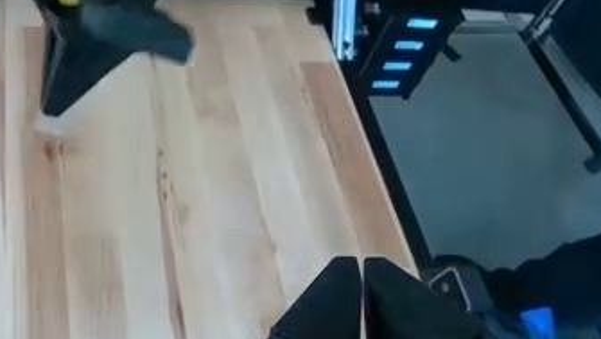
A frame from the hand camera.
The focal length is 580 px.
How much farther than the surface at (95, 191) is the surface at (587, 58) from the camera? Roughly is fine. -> approximately 164 centimetres
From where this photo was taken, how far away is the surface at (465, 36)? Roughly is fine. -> approximately 220 centimetres
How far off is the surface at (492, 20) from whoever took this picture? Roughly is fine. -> approximately 229 centimetres
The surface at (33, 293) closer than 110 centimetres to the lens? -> yes
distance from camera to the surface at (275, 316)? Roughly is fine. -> approximately 50 centimetres
